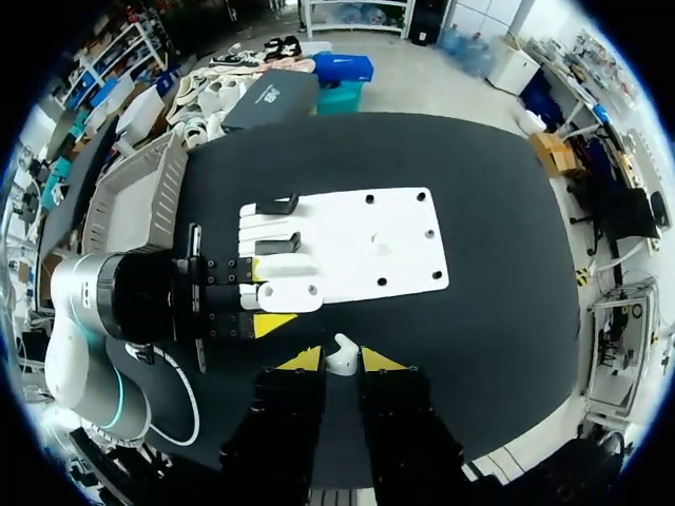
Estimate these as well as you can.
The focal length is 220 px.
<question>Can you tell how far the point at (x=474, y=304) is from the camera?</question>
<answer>It's about 29.3 centimeters away.</answer>
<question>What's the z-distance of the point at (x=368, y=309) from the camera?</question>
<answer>The point at (x=368, y=309) sits about 29.7 centimeters away.</answer>
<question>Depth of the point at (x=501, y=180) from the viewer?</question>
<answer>Depth: 33.1 centimeters.</answer>
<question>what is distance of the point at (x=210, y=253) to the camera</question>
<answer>About 31.6 centimeters.</answer>
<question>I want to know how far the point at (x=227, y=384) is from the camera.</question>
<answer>28.1 centimeters from the camera.</answer>
